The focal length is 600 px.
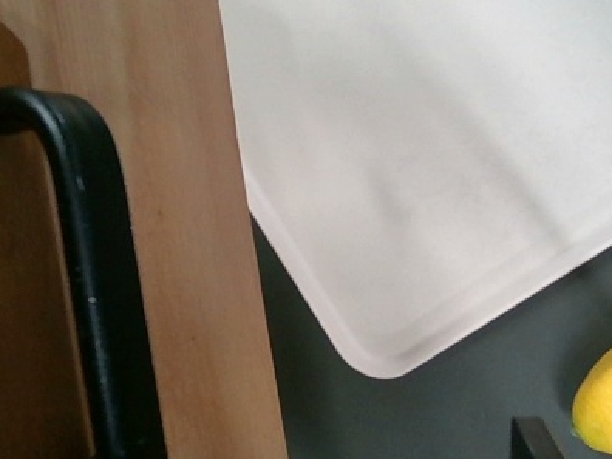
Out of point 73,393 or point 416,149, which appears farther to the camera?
point 416,149

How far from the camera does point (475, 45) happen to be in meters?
0.33

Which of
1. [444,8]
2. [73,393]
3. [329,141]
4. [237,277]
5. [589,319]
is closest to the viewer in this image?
[73,393]

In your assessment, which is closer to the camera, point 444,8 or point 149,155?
point 149,155

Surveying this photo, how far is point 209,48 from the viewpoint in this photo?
0.751 ft

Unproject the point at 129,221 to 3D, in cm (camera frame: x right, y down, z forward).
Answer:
(-3.9, -0.2, 13.6)

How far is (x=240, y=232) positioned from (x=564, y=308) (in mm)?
201

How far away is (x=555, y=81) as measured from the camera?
31.4cm

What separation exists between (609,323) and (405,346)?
0.12 m

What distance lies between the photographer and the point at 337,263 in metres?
0.39

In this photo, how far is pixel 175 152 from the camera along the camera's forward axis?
203 mm

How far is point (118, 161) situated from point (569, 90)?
0.856 ft

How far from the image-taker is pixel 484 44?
0.33 meters

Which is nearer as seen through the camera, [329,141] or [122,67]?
[122,67]

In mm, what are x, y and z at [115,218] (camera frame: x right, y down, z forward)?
(-41, -2, 133)

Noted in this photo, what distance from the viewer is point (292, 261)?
400 mm

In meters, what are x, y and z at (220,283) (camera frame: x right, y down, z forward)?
(-0.029, 0.019, 0.210)

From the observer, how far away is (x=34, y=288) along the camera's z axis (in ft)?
0.49

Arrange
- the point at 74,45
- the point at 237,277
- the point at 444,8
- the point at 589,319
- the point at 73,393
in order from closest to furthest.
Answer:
the point at 73,393 → the point at 74,45 → the point at 237,277 → the point at 589,319 → the point at 444,8

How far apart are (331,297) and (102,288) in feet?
0.90

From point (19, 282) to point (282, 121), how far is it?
269 millimetres

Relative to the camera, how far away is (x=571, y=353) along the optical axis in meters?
0.32

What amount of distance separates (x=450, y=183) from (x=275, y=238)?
0.12 m
